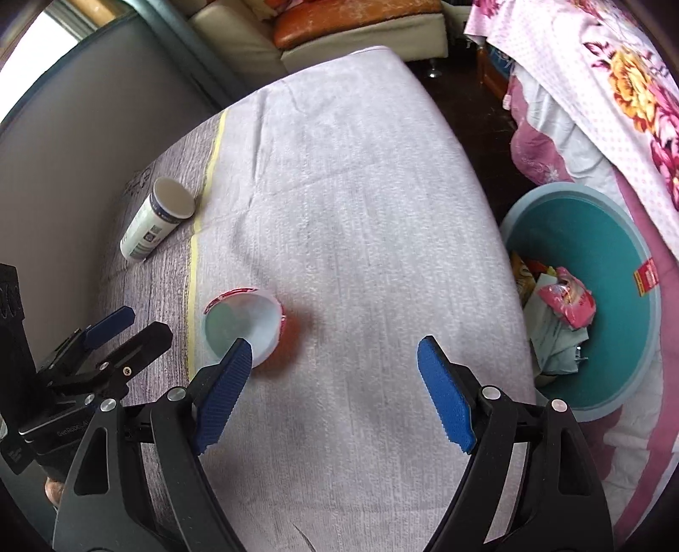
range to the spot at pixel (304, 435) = 0.15m
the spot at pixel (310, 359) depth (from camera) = 0.16m
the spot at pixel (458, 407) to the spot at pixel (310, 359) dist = 0.11m
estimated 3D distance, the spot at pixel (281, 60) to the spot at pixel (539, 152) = 0.88m
